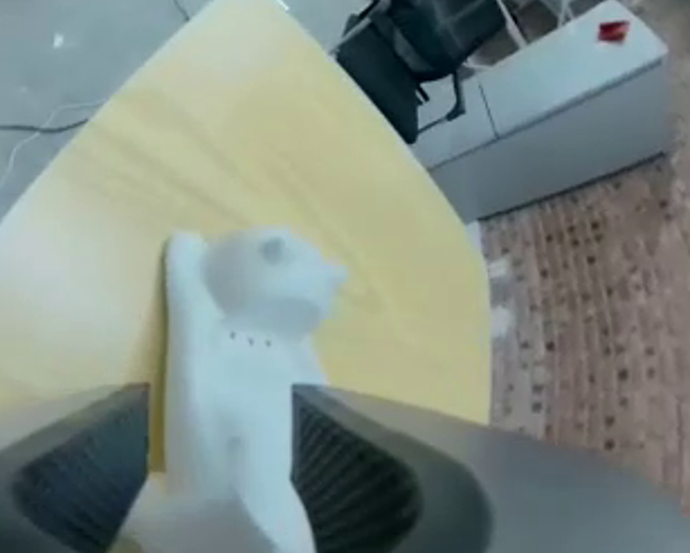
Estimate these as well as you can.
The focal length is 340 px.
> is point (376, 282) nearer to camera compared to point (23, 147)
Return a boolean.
True
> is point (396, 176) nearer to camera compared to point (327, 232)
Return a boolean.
False
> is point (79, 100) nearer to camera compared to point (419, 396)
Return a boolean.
False
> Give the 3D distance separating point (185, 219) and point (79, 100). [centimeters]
92.4cm
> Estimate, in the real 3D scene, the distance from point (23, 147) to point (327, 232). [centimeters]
84.5cm
